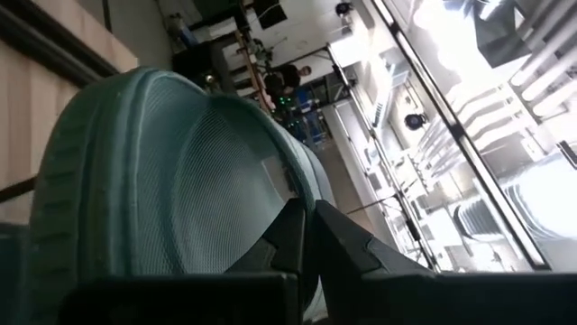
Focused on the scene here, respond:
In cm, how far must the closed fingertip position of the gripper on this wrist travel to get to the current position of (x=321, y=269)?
2.6

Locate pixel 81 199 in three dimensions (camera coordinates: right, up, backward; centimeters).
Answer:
(-5.8, -1.1, -8.1)

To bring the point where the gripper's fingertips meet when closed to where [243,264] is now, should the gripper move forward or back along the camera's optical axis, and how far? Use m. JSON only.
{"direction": "back", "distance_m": 0.047}

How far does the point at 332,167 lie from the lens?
489.0cm

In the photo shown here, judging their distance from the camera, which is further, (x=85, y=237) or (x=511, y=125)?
(x=511, y=125)

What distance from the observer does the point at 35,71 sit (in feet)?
1.151

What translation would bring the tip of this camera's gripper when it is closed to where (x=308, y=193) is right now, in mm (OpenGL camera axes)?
(-3, 7, 7)

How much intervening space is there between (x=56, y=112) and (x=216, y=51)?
331.5 cm

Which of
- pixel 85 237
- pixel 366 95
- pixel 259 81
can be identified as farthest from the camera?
pixel 366 95

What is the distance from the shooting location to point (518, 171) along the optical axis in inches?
100.34

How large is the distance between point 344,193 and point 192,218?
15.796ft

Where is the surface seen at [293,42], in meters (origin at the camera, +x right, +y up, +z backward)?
(0.101, 1.945, -4.876)

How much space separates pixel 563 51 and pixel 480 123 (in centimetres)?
85.3

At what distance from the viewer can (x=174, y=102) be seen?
125 mm

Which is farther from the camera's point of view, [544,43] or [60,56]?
[544,43]

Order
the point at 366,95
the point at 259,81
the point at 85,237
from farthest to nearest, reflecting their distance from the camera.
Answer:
the point at 366,95 > the point at 259,81 > the point at 85,237

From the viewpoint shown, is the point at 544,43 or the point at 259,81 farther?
the point at 259,81

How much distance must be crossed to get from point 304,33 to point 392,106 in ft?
6.198

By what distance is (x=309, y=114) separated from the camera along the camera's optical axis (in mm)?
4941

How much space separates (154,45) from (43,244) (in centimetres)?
340.7

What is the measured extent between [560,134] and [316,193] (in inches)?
121.43

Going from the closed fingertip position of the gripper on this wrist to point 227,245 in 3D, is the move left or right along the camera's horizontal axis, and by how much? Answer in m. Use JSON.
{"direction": "left", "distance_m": 0.040}

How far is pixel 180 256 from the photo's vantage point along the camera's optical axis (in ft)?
0.393

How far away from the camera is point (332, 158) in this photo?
4.901 m

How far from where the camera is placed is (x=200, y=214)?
0.138 m

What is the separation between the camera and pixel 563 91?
217.9 centimetres

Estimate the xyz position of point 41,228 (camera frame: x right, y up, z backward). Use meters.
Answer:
(-0.065, -0.018, -0.077)
